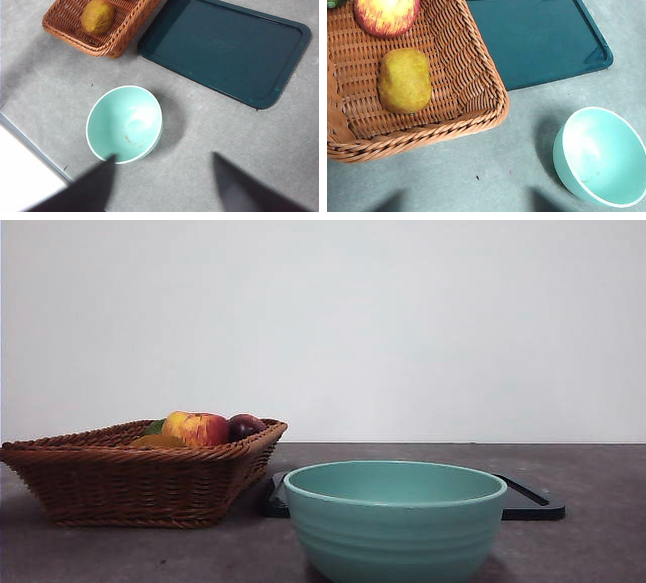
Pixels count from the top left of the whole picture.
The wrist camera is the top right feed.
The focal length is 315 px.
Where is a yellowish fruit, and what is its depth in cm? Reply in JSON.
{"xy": [405, 81], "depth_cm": 31.5}
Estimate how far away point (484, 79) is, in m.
0.35
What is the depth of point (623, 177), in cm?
40.1
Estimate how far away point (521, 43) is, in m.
0.47
